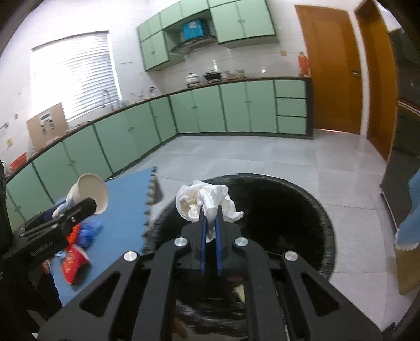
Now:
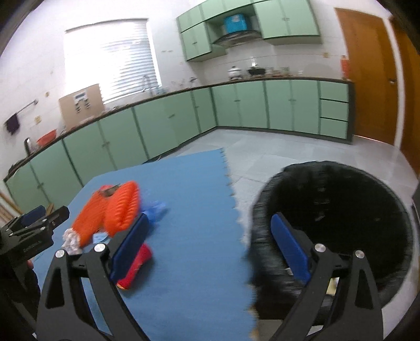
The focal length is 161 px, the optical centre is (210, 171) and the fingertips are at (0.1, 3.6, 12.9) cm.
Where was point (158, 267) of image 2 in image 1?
[92, 270]
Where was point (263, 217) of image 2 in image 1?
[156, 235]
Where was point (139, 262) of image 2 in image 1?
[78, 266]
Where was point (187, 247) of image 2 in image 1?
[110, 255]
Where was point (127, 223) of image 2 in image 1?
[72, 239]
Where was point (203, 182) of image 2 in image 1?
[130, 202]
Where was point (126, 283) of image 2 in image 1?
[71, 279]
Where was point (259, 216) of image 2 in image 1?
[153, 233]
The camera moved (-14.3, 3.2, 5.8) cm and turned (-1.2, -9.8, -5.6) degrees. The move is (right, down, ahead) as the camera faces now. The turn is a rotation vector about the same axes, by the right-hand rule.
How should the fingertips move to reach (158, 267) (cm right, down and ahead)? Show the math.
In image 1: (92, 270)
Lens distortion: too large to triangulate
Depth by eye ≈ 20.0 cm
Right of the camera ≈ -7.9 cm
Down from the camera ≈ 14.4 cm
Offset = (right, down, depth) − fingertips = (-7.9, 14.4, 20.0) − (0.1, 3.6, 12.9) = (-8.0, 10.8, 7.1) cm
Would the fingertips close on that exact spot? no
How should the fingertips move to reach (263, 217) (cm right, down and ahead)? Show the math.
In image 1: (156, 235)
Lens distortion: too large to triangulate
Depth by eye ≈ 22.8 cm
Right of the camera ≈ 8.1 cm
Down from the camera ≈ 7.0 cm
Offset = (right, down, depth) − fingertips = (8.1, 7.0, 22.8) − (0.1, 3.6, 12.9) = (8.0, 3.4, 9.9) cm
Would the fingertips close on that exact spot? no
